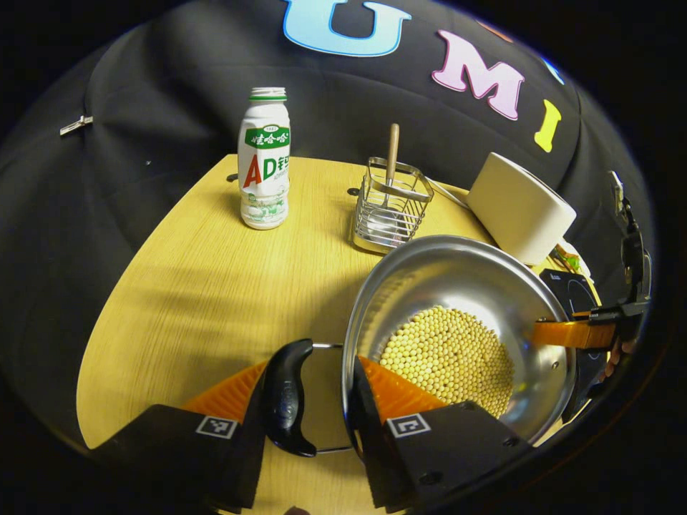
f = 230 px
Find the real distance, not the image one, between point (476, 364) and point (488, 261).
~12.3 centimeters.
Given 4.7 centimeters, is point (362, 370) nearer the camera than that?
No.
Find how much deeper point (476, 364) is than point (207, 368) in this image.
~4.7 centimeters.
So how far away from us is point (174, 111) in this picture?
~32.3 centimeters.
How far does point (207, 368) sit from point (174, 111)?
~60.6 centimeters.
